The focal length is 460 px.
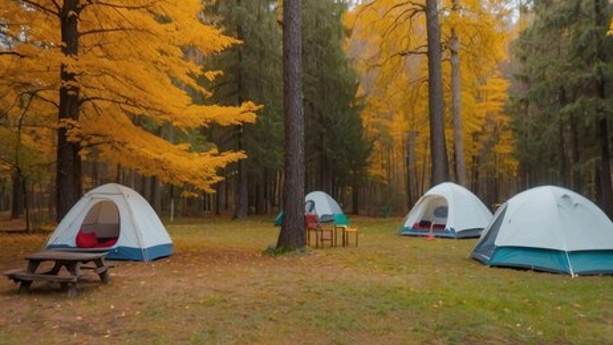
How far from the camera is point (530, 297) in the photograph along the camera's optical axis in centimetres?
636

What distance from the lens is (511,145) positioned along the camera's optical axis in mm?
29362

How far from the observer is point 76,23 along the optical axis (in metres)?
10.4

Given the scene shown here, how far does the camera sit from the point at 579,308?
5.85 meters

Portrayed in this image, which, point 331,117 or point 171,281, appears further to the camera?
point 331,117

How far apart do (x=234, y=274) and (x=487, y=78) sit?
23586 mm

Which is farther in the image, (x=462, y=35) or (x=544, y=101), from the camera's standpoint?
(x=544, y=101)

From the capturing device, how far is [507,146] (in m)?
29.5

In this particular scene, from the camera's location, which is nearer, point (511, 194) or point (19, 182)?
point (19, 182)

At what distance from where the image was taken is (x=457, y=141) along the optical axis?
16881mm

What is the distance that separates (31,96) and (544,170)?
28383 millimetres

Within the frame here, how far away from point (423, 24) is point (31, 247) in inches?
622

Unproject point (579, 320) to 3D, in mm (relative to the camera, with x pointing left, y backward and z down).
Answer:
(-3093, -5295, 1686)

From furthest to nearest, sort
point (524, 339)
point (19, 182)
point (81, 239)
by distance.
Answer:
point (19, 182) → point (81, 239) → point (524, 339)

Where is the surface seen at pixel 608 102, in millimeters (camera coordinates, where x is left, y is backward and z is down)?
(-10729, -16988, -2458)

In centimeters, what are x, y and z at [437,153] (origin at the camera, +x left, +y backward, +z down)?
(-475, -1704, -68)

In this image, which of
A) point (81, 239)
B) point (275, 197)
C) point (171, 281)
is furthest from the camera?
point (275, 197)

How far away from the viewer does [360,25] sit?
17.5 meters

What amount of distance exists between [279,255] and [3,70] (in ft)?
25.2

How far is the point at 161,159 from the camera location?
33.2 ft

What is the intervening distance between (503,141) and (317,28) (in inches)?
569

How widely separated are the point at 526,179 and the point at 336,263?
31.5m

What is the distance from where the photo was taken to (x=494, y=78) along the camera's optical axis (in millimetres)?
27343
